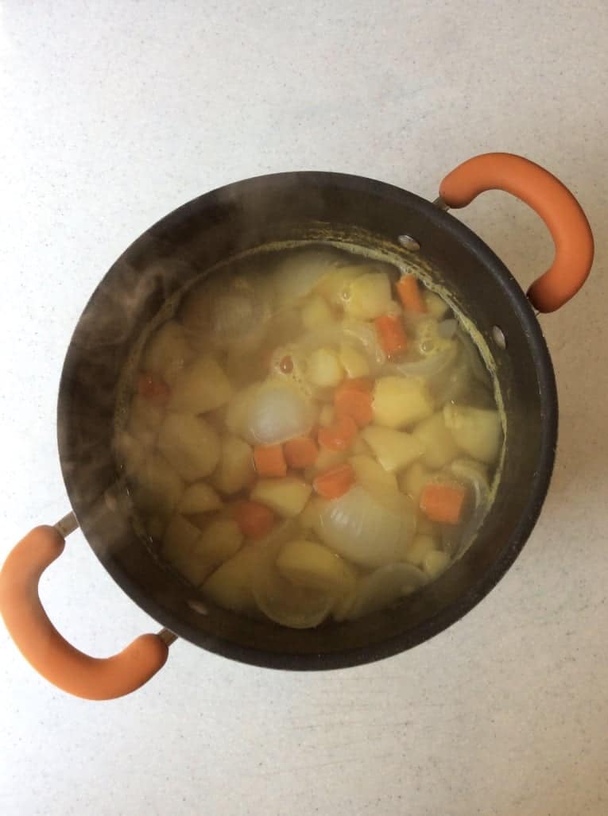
real length of the potato chunk seen at (315,568) in inches? Return JSON.
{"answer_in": 1.8}

Tell me if the pot rim would slide into a 18 in opening without touching the sides. Return JSON.
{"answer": true}

Before I pick it up, is the dark metal pot exterior wider than 6 in? Return JSON.
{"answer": true}

how wide would u say the translucent onion piece seen at (367,526) is
(in inches) Return JSON.
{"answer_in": 2.1}

